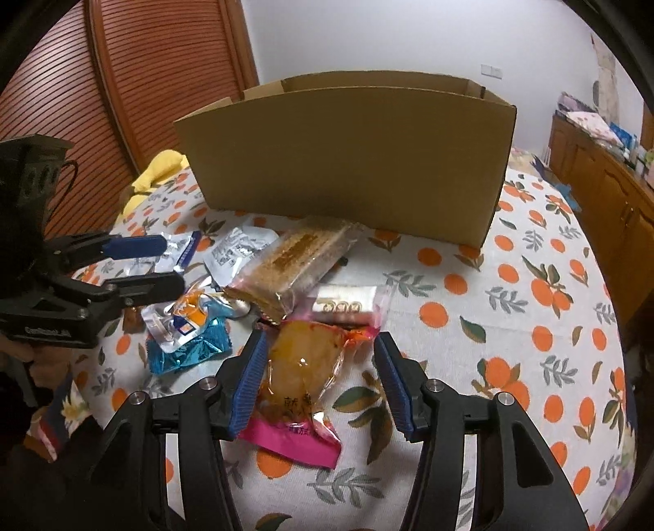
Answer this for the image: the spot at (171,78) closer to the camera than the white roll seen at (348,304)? no
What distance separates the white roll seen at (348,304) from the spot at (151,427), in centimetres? Measured in 3D, the distance from the white roll seen at (348,304) to the spot at (151,427) is 11.8 centimetres.
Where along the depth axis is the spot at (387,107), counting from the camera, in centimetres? The estimated depth of the spot at (387,107) from the camera is 12.8 centimetres.
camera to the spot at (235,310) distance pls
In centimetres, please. The distance from the camera to the spot at (235,310) is 16.9 centimetres.
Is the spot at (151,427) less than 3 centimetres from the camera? no
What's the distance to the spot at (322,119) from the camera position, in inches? The spot at (322,119) has a depth from the camera of 6.0 inches.
